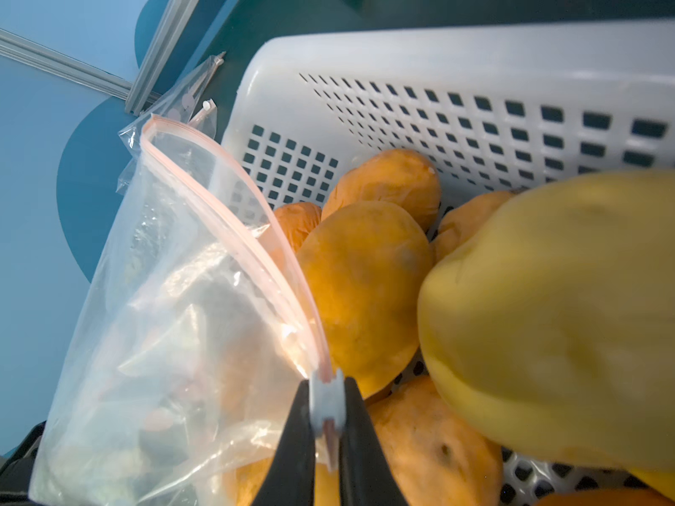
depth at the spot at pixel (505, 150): 122 millimetres
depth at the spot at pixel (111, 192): 639 millimetres
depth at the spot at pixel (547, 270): 77 millimetres
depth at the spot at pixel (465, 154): 140 millimetres
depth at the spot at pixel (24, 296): 527 millimetres
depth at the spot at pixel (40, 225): 549 millimetres
